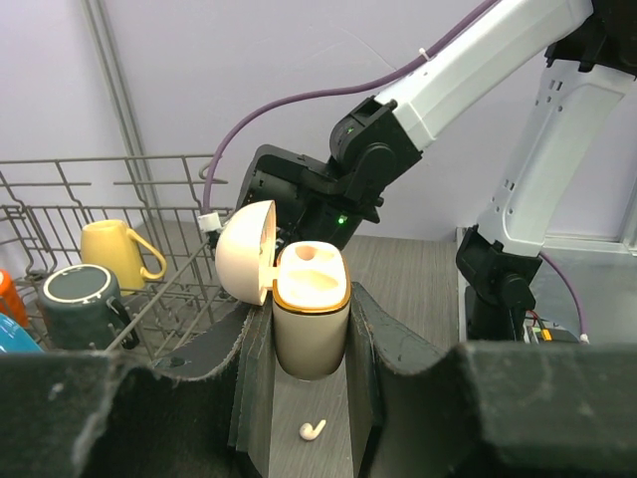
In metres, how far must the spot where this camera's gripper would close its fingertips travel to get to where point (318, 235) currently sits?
0.219

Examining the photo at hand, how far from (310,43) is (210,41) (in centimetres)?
20.1

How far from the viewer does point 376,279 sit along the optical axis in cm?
65.6

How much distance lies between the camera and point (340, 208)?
358mm

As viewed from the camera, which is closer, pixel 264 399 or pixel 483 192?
pixel 264 399

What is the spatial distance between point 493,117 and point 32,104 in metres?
0.815

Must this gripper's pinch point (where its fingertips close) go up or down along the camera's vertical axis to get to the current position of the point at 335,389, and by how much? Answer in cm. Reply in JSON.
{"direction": "down", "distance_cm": 15.8}

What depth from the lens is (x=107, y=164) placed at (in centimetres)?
85.1

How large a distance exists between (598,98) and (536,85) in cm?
33.7

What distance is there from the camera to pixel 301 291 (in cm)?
11.0

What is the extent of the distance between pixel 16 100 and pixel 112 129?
0.202 metres

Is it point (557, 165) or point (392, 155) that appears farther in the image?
point (557, 165)

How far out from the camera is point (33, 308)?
0.633 meters

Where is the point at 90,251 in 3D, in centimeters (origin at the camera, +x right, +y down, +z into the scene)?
(-32.4, 1.5, 54.7)

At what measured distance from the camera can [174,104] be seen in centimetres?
83.4

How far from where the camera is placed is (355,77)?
2.329ft

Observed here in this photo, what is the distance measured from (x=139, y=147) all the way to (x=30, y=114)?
0.239m

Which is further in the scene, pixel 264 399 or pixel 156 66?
pixel 156 66

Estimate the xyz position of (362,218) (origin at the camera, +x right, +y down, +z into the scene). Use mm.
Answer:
(41, -21, 374)

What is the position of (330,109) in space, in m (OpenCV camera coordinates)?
(0.022, -0.251, 0.742)

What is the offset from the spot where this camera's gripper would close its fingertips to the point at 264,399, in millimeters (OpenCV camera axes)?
(-10, 21, -53)

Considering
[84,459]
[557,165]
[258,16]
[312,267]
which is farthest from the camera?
[258,16]

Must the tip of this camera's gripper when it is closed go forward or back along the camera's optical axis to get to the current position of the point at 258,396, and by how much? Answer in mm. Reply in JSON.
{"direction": "back", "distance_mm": 63}

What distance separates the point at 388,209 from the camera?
0.814 meters

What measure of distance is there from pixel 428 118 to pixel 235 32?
54.8 centimetres

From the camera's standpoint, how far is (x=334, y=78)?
72.0cm

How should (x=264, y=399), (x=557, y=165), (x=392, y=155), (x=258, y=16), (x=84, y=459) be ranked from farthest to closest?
(x=258, y=16) > (x=557, y=165) > (x=392, y=155) > (x=264, y=399) > (x=84, y=459)
